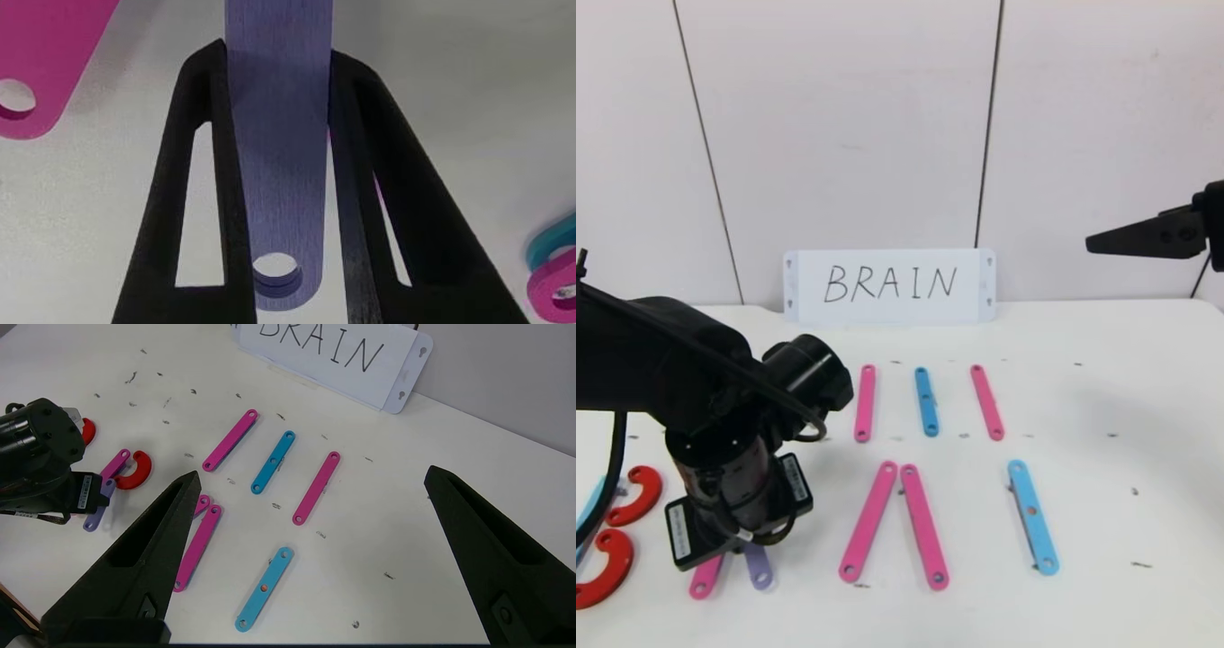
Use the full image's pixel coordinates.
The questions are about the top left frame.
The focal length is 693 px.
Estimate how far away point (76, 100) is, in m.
0.151
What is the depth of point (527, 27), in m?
0.140
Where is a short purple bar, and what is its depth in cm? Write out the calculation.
Position in the image: (279, 37)
Edges: (227, 70), (329, 73)
Apparent span = √((329 - 227)² + (73 - 70)²) = 102 px
Physical span ≈ 1.7 cm
Distance from the camera = focal length · physical span / apparent span = 693 · 1.7 / 102 = 11.5 cm
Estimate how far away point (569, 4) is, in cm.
13.8
